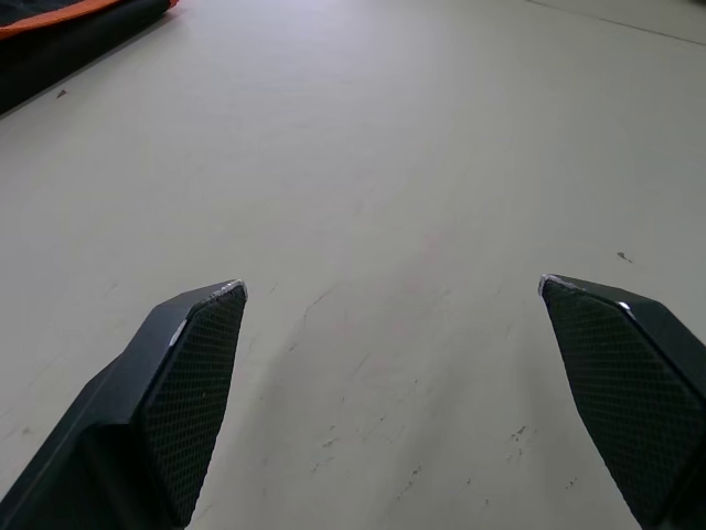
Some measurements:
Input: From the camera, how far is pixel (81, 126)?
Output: 18.5 cm
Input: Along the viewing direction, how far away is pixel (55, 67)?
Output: 20.5 cm
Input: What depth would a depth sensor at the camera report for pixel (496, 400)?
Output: 11.1 cm
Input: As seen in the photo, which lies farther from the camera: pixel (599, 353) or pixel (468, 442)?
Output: pixel (468, 442)
